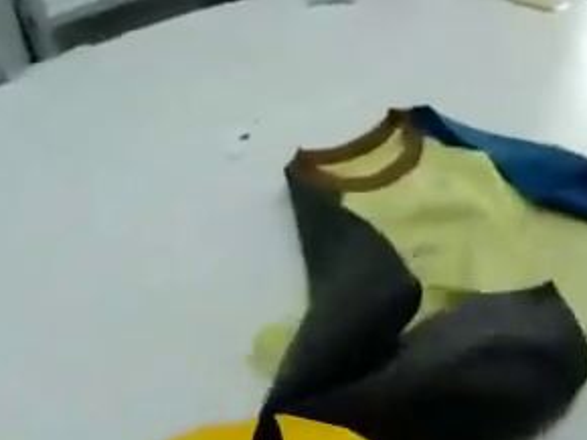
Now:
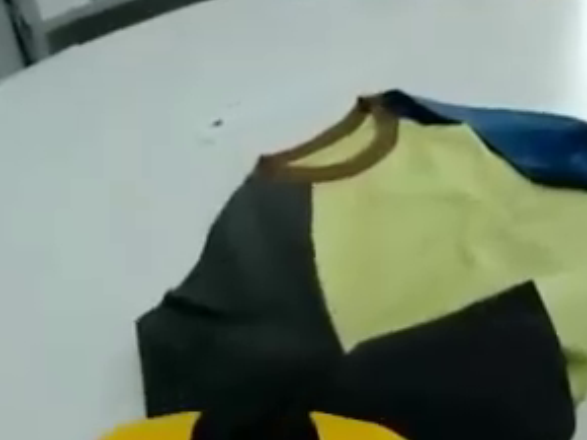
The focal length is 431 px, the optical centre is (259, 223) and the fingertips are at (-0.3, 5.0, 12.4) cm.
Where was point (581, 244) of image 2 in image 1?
[583, 270]
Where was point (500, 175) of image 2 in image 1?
[513, 200]
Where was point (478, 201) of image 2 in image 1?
[494, 224]
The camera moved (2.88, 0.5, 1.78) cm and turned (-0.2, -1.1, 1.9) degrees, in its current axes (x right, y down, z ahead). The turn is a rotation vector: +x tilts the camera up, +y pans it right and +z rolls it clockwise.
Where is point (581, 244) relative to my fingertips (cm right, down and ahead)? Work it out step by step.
Same point in image 1: (583, 270)
Lens distortion: too large to triangulate
Estimated depth ~ 22.1 cm
Right of the camera ~ 20.9 cm
Down from the camera ~ 1.3 cm
Offset = (right, down, depth) - fingertips = (20.9, 1.3, 22.1) - (-0.3, 5.0, 12.4) = (21.2, -3.7, 9.7) cm
Between the fingers? no
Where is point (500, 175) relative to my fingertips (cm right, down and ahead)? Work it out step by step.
Same point in image 1: (513, 200)
Lens distortion: too large to triangulate
Estimated depth ~ 28.3 cm
Right of the camera ~ 18.0 cm
Down from the camera ~ -3.6 cm
Offset = (right, down, depth) - fingertips = (18.0, -3.6, 28.3) - (-0.3, 5.0, 12.4) = (18.3, -8.6, 15.9) cm
Between the fingers? no
